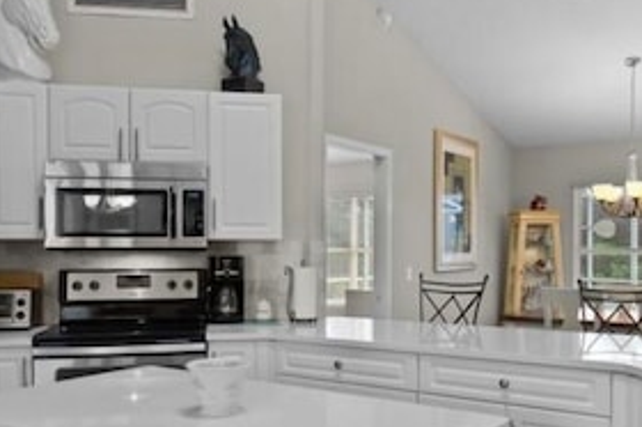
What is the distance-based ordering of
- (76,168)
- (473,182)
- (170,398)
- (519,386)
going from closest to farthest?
(170,398), (519,386), (76,168), (473,182)

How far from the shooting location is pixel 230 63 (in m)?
4.12

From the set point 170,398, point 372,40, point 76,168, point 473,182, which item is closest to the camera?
point 170,398

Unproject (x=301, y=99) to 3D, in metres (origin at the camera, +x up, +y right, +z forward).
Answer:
(0.66, -0.11, 4.36)

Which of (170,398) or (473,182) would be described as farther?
(473,182)

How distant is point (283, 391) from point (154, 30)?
113 inches

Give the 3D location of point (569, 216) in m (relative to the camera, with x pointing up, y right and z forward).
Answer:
(-0.05, 2.83, 8.17)

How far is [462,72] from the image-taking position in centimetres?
681

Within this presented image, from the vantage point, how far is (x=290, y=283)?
405 centimetres

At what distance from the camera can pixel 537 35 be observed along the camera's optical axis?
5.94 m

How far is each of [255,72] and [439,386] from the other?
6.92ft

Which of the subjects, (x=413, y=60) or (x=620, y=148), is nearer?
(x=413, y=60)

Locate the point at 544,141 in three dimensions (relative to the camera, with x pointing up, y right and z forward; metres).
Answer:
(0.80, 2.55, 8.26)

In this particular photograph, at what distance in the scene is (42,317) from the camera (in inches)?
153

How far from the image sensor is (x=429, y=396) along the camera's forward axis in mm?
2853

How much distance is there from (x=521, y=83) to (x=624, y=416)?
489cm

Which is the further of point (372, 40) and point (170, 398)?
point (372, 40)

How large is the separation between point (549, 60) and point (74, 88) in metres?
4.17

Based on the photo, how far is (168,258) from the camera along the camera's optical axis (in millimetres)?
4110

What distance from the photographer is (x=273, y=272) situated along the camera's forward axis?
13.7ft

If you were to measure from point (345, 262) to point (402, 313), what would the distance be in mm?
846

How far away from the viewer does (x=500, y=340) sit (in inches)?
118

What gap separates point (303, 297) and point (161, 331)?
763 millimetres
